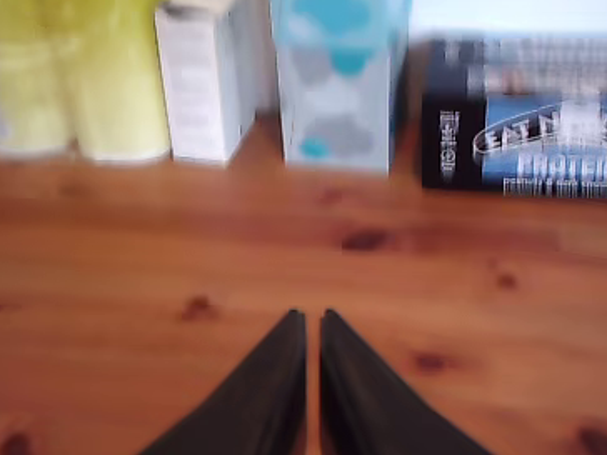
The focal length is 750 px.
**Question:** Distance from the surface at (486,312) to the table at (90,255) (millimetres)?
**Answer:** 302 millimetres

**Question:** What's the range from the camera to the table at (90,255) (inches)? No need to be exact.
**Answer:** 23 inches

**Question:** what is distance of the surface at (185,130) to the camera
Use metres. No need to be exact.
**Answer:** 0.69 metres

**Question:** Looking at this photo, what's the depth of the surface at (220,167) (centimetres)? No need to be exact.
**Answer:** 70 centimetres

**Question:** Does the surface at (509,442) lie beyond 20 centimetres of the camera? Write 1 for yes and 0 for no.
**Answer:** 1

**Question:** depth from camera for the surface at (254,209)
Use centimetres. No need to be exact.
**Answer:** 64 centimetres

